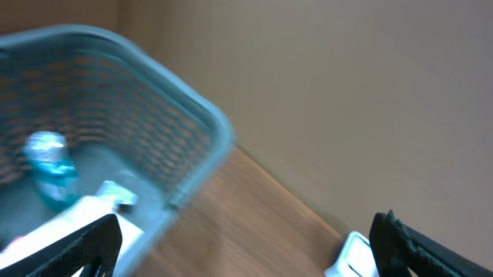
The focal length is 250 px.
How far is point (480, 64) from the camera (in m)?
0.414
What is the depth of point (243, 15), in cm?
57.0
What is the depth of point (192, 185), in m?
0.292
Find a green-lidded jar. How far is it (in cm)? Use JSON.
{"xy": [55, 174], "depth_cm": 34.6}
